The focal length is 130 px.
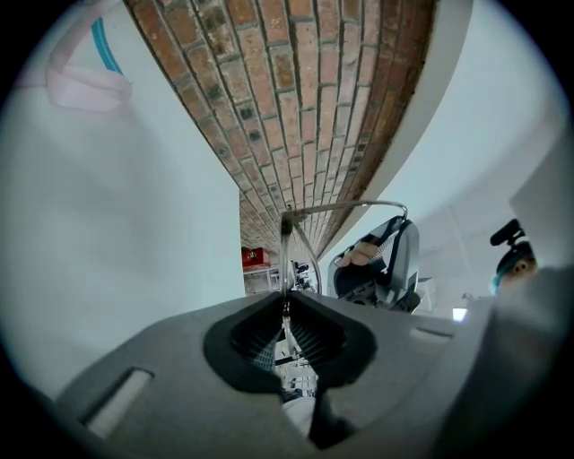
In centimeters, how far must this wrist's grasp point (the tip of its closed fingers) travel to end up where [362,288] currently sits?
12.4

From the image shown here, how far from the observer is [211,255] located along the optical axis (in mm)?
325

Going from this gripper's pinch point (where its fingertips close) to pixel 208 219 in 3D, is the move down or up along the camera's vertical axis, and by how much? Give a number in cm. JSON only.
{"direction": "up", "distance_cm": 7.8}

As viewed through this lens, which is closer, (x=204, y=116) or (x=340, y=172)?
(x=204, y=116)

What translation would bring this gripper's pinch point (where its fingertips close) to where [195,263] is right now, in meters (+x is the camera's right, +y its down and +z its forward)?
(-0.210, 0.024, 0.152)

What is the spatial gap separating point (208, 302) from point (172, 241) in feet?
0.55

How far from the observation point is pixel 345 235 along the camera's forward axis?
123.3 centimetres

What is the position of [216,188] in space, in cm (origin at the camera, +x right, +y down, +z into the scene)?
(-22.1, -12.5, 39.3)

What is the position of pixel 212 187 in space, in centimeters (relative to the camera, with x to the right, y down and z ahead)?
(-22.3, -12.1, 36.8)

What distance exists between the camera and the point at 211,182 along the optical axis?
36.8 cm

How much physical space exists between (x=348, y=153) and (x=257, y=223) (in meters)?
0.71

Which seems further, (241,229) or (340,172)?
(241,229)

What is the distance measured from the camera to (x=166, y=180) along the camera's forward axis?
0.20 m

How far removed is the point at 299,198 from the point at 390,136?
56.1cm

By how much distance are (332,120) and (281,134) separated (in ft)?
0.58

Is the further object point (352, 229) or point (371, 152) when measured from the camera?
point (352, 229)

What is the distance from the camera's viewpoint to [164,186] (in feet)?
0.66

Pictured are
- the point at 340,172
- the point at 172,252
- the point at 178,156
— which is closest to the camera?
the point at 172,252

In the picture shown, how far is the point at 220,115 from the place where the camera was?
0.943ft

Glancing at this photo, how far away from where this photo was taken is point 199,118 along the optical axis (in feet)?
0.91

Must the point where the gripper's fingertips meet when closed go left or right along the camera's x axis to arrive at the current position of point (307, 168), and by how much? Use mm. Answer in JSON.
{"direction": "right", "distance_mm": 85}

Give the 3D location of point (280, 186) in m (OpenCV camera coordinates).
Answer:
(-0.030, -0.204, 0.650)

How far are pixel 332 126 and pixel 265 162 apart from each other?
0.28 meters

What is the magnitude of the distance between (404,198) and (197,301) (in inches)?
41.66

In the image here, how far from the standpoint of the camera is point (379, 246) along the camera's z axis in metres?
0.15

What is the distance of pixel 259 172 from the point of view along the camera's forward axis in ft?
1.75

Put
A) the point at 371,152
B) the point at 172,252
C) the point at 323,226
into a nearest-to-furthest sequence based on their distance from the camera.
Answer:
the point at 172,252 → the point at 371,152 → the point at 323,226
